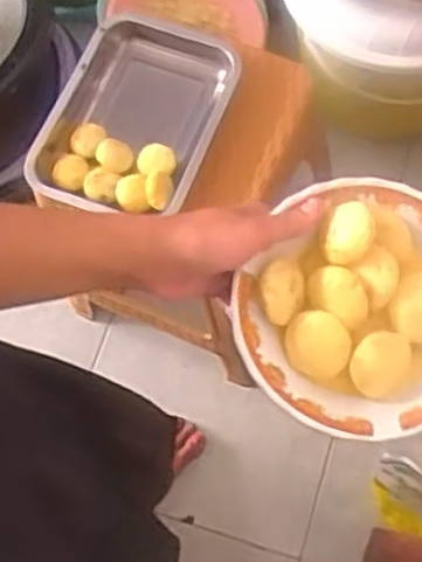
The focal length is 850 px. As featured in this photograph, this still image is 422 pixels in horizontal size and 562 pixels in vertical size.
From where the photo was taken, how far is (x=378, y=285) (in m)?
0.55

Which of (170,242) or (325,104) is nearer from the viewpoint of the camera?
(170,242)

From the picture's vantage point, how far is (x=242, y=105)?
0.99 m

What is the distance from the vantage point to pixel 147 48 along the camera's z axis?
39.60 inches

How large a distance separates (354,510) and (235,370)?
0.873ft

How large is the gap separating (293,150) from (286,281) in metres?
0.79

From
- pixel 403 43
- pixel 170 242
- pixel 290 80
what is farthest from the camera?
pixel 403 43

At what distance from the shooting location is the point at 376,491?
1.27 m

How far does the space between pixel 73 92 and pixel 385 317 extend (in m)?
0.60

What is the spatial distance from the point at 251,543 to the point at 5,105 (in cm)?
74.1

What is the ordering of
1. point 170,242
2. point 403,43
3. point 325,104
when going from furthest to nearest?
point 325,104, point 403,43, point 170,242

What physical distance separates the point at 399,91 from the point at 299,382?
810 millimetres

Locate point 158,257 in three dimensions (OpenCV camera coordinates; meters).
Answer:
(-0.032, -0.015, 0.534)

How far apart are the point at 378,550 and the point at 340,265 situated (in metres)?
0.81

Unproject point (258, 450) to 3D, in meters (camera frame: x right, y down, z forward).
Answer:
(0.076, 0.257, 1.334)

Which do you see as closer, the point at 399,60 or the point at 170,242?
the point at 170,242

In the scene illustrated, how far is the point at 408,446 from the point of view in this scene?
1.09 m

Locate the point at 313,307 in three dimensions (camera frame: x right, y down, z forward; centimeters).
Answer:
(6.8, 1.7, 55.7)

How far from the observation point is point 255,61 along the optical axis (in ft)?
3.29

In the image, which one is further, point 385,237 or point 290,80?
point 290,80

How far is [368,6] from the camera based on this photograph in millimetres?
1089

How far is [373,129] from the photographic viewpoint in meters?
1.30

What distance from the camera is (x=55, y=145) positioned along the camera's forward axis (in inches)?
38.83
